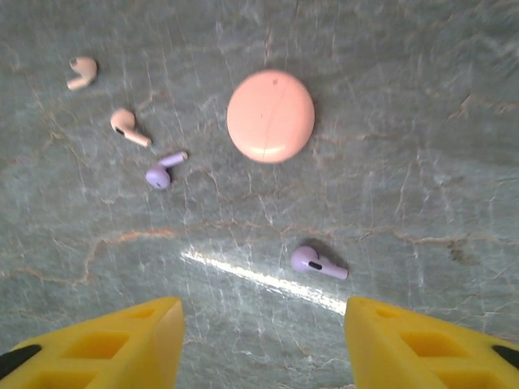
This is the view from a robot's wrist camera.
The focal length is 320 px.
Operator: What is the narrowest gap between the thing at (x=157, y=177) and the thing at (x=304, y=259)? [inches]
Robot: 4
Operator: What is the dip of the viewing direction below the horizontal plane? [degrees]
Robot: 67
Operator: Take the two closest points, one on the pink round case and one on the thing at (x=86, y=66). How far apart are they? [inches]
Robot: 5
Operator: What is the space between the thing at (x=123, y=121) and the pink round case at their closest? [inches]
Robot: 3
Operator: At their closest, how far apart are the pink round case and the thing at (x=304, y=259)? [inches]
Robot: 2
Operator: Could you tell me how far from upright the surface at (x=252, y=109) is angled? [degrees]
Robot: 84
